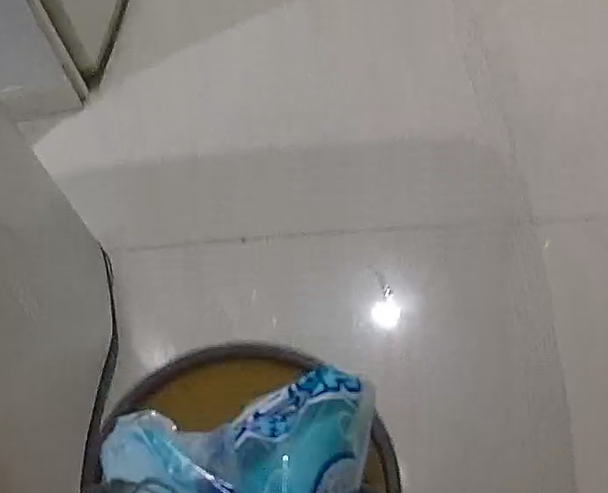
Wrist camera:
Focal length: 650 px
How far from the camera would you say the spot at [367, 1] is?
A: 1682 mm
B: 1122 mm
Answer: B
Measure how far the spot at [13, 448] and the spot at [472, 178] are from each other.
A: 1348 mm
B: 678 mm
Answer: B
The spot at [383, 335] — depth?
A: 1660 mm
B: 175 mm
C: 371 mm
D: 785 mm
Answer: D
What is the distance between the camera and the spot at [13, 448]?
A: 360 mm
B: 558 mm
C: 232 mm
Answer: B
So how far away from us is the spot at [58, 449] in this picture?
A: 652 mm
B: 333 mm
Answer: A
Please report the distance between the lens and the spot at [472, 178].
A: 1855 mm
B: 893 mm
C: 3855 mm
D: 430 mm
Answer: B
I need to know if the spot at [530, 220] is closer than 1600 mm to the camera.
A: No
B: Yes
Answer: B
